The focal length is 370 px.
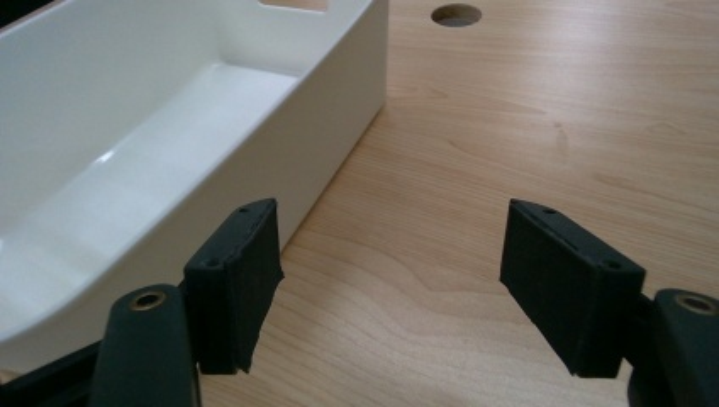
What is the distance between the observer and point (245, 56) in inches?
13.30

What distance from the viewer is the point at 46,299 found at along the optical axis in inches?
8.16

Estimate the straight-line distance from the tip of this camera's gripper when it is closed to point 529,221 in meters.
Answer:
0.041

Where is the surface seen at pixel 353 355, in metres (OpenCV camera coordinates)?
(-0.002, 0.072, 0.173)

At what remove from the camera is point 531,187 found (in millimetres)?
225

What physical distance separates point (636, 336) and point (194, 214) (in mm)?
124

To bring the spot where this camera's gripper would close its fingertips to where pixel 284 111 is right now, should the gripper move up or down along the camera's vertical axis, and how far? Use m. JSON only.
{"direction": "up", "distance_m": 0.045}

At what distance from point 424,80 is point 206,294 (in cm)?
27.7

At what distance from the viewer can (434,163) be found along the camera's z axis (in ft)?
0.803

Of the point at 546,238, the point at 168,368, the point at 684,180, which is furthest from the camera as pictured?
the point at 684,180

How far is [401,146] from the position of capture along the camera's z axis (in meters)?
0.258

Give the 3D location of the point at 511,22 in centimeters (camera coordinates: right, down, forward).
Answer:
(14.5, -17.1, 34.8)

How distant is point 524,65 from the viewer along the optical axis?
0.304 metres

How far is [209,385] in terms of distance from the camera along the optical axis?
0.563 ft

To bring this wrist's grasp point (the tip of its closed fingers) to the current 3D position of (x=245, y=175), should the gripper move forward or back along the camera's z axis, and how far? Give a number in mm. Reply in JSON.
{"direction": "forward", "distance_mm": 32}

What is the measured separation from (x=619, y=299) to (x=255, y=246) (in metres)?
0.072

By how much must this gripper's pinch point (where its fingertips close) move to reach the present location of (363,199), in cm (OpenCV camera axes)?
(-0.6, -0.9, 11.9)

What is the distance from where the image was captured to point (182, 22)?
1.010ft

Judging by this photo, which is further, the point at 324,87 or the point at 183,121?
the point at 183,121

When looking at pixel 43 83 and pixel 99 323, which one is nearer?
pixel 99 323

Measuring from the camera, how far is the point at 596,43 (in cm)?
31.2

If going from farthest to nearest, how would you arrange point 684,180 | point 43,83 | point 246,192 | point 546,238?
point 43,83 → point 684,180 → point 246,192 → point 546,238

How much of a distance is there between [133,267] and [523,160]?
222mm

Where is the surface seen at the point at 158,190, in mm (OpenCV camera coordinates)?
(-138, -8, 253)

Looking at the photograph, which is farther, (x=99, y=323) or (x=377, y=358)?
(x=377, y=358)

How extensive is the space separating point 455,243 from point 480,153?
74mm

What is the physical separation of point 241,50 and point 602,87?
0.989 ft
